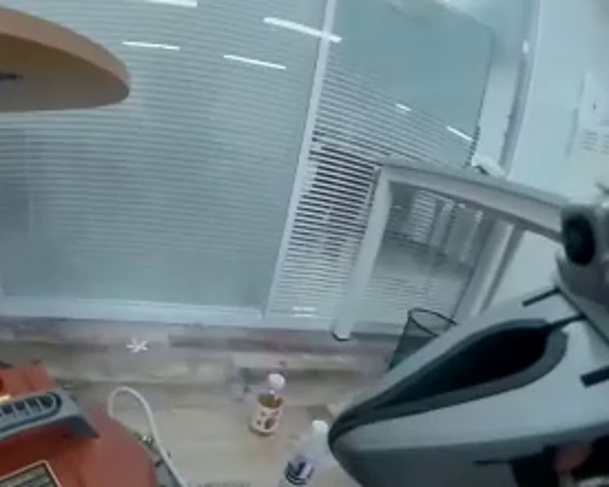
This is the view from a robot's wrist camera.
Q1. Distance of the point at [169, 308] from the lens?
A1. 119.1cm

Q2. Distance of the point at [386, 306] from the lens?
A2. 162.0cm

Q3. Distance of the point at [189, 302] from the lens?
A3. 123.1cm

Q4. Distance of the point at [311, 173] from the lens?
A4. 128.6cm

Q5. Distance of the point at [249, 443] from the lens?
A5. 72.0cm

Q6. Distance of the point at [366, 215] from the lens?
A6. 143.2cm

